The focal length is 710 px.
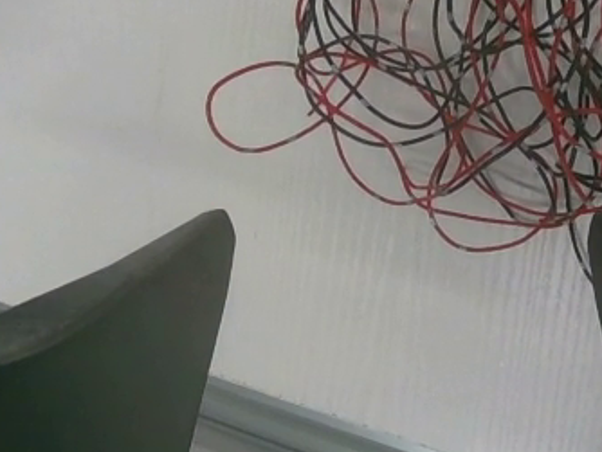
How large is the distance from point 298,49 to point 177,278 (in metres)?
0.182

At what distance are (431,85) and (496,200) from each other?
0.163 feet

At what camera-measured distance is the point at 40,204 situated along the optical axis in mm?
371

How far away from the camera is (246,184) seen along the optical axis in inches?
12.39

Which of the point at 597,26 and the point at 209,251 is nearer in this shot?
the point at 209,251

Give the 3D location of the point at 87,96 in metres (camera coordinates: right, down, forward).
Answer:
(-0.096, -0.061, 0.342)

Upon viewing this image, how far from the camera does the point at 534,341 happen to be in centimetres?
27.4

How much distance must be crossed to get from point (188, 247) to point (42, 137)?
0.834ft

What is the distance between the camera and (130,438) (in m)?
0.110

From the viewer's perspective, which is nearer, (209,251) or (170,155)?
(209,251)

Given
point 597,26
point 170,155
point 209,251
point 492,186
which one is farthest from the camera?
point 170,155

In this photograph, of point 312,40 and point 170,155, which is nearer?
point 312,40

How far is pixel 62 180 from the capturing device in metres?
0.361

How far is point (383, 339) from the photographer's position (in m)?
0.304

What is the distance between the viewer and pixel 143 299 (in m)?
0.111

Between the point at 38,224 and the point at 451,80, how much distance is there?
0.224 metres

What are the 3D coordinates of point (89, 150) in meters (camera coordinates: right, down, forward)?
(-0.097, -0.037, 0.349)

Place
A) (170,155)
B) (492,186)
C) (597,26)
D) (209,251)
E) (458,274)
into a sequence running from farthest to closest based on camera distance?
(170,155), (458,274), (492,186), (597,26), (209,251)

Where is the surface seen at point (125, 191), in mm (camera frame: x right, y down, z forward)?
(-79, -17, 345)

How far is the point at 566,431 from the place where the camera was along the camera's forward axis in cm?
27.8

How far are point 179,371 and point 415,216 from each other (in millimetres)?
170

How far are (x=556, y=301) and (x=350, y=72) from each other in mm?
119

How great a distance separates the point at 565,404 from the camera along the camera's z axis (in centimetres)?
27.5
